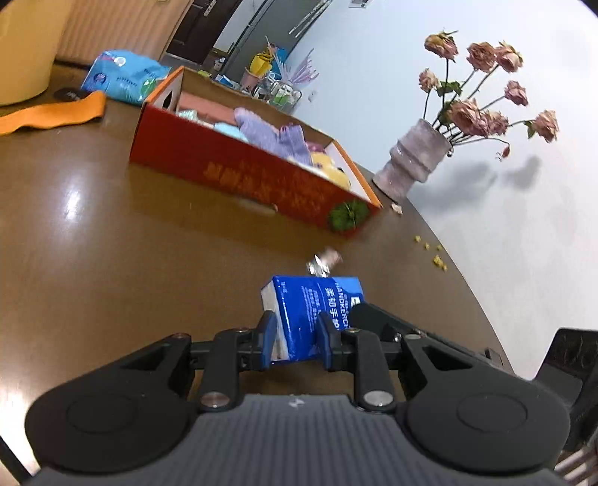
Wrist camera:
farther object (the surface at [86, 213] | the surface at [203, 190])	the surface at [203, 190]
the surface at [211, 110] observed depth	382 mm
the surface at [86, 184] depth (from camera)	197 mm
distance from camera to the surface at [217, 370]	72 mm
the surface at [390, 452] depth (from camera)	41 mm
the surface at [160, 28] camera distance	323 mm
range the surface at [390, 452] to the surface at [203, 190]	298 mm
the surface at [211, 110] ↔ the surface at [86, 184] distance	249 mm
